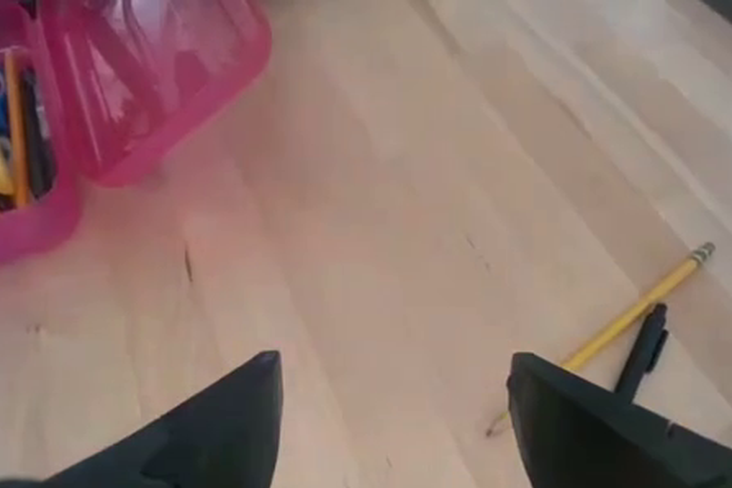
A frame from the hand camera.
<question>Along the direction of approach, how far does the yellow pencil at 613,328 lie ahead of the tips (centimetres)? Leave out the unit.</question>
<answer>16.8</answer>
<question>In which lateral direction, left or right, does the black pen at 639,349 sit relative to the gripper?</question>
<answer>right</answer>
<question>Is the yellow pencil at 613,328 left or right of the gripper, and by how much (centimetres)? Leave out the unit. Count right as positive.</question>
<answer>13.3</answer>
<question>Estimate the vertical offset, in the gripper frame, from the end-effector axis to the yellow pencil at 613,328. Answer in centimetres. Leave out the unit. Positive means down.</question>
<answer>6.4</answer>
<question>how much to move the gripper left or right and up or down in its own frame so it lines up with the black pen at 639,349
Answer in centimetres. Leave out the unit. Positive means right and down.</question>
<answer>[14.4, 7.1]</answer>
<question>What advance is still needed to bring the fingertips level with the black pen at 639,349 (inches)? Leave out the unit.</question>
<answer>6.2</answer>
